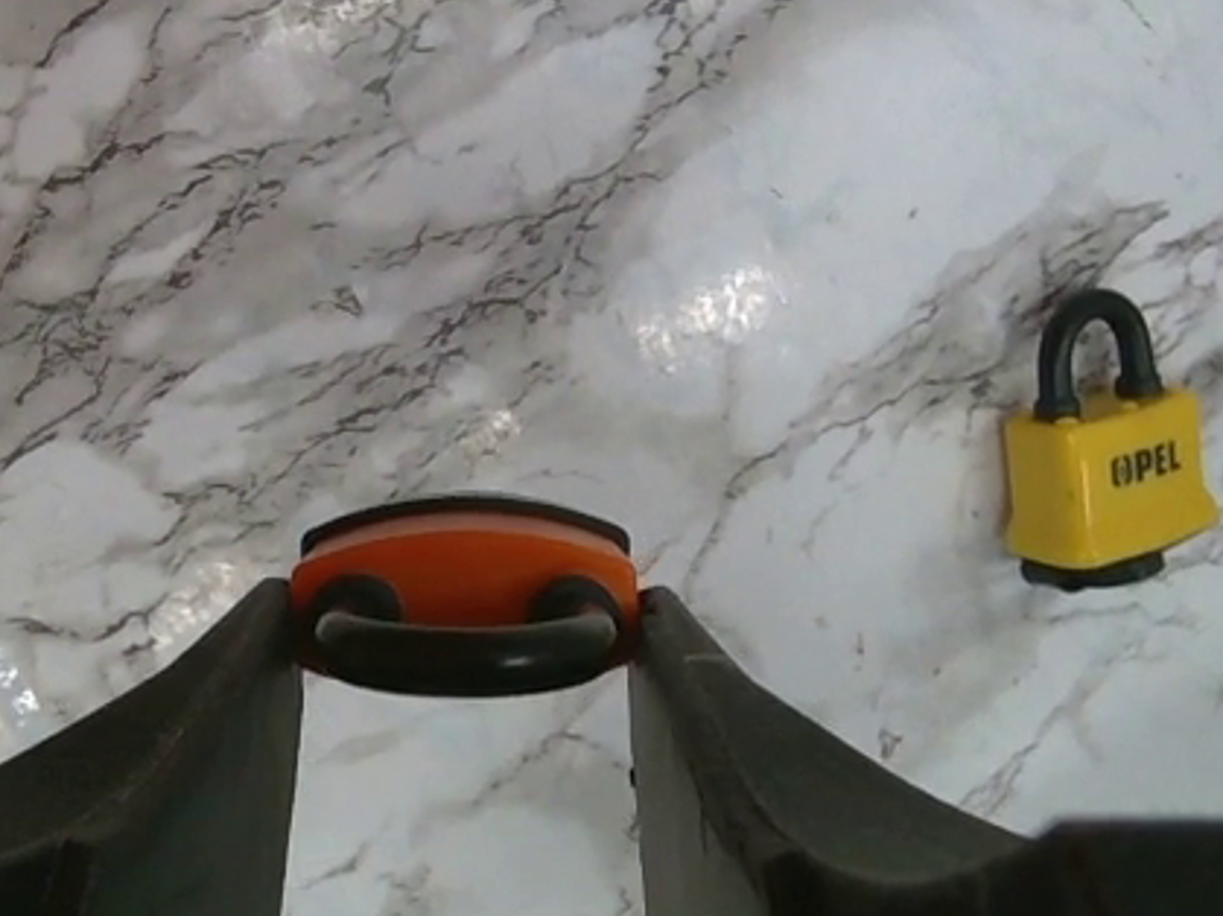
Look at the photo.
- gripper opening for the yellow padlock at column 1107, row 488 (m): 0.045
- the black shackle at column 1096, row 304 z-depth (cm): 27.2
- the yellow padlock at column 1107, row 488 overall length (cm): 7.0
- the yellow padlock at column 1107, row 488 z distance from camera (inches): 10.5
